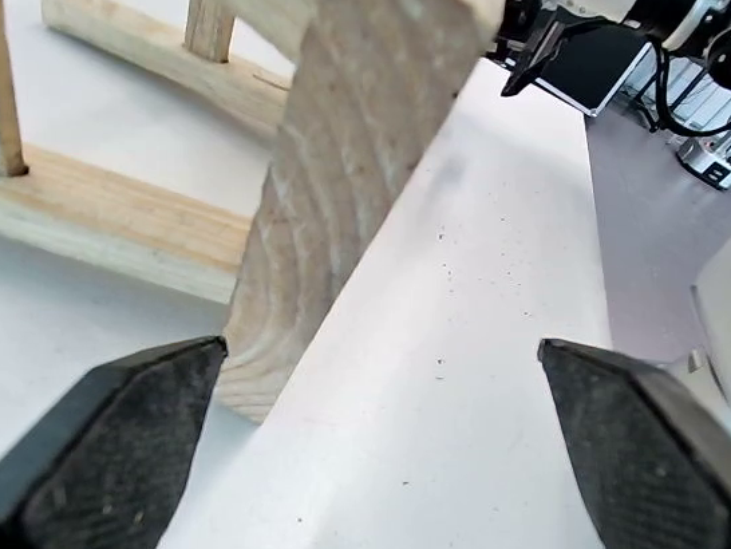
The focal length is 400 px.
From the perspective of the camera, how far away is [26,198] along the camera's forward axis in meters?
0.145

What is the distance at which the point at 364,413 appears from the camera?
168mm

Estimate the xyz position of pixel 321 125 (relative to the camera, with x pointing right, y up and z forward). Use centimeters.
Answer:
(-0.8, 2.8, 7.8)

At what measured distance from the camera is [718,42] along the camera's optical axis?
0.314m

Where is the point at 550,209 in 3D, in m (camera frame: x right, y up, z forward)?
(0.171, 0.059, 0.379)

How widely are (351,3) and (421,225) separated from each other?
21.9 centimetres

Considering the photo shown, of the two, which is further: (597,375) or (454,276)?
(454,276)

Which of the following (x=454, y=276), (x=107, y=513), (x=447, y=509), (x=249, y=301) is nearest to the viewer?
(x=107, y=513)

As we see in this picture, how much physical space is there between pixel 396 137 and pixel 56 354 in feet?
0.462

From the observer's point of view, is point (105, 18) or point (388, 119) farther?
point (105, 18)

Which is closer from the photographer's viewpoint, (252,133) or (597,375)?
(597,375)

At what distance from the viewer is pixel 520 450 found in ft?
0.603

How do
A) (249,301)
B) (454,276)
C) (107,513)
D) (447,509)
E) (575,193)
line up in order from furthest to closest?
(575,193), (454,276), (447,509), (249,301), (107,513)

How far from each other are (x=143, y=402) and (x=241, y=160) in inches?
8.41

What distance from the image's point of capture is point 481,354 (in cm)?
21.8

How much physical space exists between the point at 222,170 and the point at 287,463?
0.562ft

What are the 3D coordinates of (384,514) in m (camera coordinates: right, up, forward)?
(0.007, -0.089, 0.143)

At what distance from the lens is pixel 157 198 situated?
0.551 ft

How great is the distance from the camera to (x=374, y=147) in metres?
0.077

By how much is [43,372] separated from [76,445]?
109 millimetres

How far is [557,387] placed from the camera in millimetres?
88

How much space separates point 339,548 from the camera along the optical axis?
0.130 meters

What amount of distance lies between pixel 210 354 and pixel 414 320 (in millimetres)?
142
